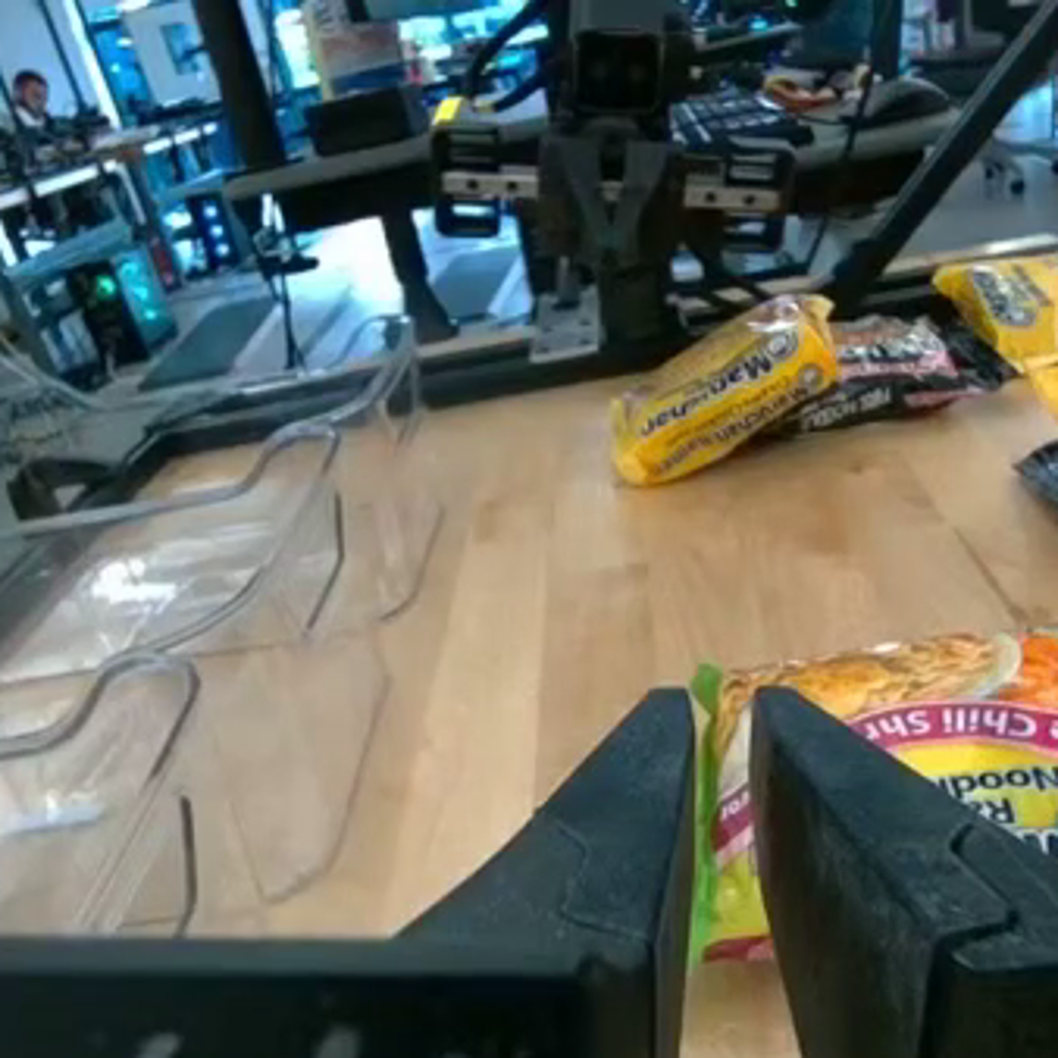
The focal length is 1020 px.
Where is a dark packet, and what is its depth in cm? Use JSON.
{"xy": [918, 364], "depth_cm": 57.6}
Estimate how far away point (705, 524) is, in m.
0.489
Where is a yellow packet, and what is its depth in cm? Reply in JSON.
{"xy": [759, 364], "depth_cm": 53.6}
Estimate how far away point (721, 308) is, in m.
0.712
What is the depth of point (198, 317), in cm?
473.4
